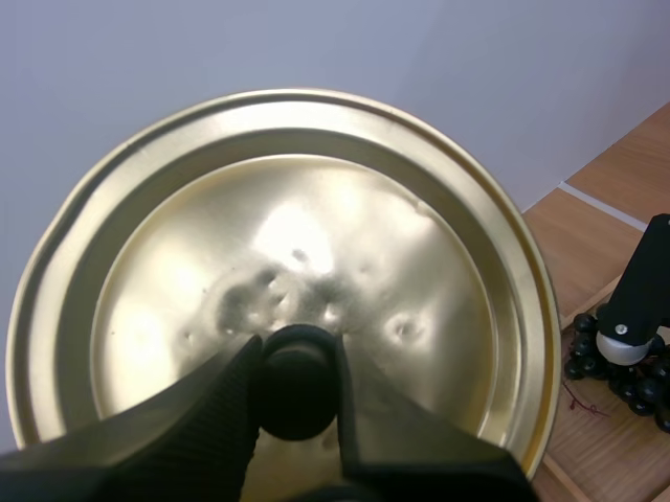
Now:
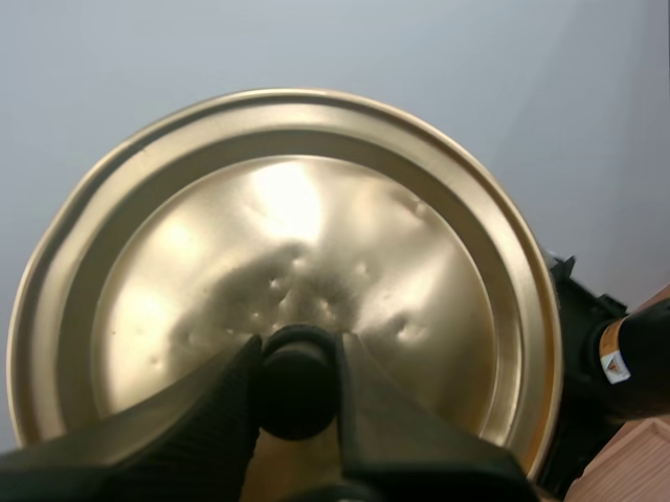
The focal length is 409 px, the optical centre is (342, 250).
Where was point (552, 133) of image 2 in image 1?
out of view
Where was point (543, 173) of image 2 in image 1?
out of view
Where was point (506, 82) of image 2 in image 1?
out of view
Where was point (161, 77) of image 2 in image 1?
out of view
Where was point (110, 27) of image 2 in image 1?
out of view
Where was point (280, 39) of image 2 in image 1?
out of view
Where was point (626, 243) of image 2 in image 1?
[656, 32]
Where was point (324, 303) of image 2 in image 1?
moved
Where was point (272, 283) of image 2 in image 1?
moved
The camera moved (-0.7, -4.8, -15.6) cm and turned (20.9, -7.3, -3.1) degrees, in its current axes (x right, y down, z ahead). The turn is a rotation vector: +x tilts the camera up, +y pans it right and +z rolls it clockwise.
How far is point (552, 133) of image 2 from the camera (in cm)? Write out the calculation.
Same point in image 1: out of view, so can't triangulate
Depth ~ 52.6 cm
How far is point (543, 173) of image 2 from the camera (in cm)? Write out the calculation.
Same point in image 1: out of view, so can't triangulate
Depth ~ 54.1 cm
